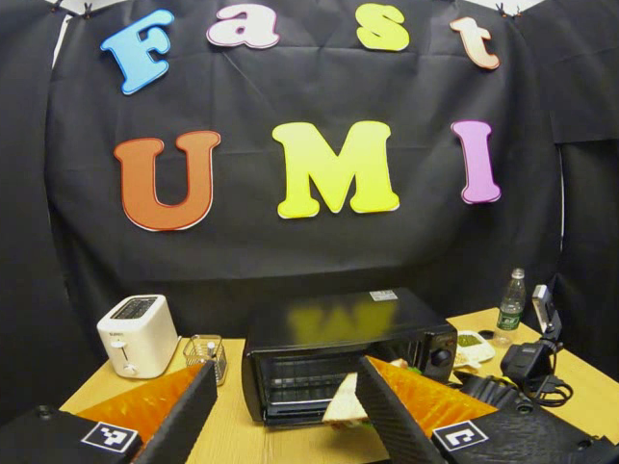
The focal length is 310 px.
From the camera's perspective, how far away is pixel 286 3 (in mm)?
725

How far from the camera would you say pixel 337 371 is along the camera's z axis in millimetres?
542

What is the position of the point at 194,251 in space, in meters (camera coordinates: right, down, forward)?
(-0.307, 0.061, 0.784)

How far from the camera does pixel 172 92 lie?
737 millimetres

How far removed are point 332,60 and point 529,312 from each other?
1.239 m

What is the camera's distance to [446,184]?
2.725 feet

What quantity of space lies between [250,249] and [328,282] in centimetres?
23.5

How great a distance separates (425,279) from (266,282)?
46.8 cm

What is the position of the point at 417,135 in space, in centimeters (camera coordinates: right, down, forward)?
(32.1, -32.1, 82.6)

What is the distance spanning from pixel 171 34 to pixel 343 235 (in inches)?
35.14

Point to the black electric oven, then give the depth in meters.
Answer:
[342,339], 0.420 meters

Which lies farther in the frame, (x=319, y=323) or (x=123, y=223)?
(x=123, y=223)

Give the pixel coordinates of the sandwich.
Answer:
(346, 405)

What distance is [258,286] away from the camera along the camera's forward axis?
80.7 cm

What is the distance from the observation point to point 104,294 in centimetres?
77.4

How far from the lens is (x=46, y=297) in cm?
62.1

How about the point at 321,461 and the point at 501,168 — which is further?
the point at 501,168

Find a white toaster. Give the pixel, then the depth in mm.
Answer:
(138, 337), 506 mm

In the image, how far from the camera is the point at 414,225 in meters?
0.844

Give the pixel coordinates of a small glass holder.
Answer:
(206,350)

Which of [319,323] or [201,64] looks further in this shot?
[201,64]
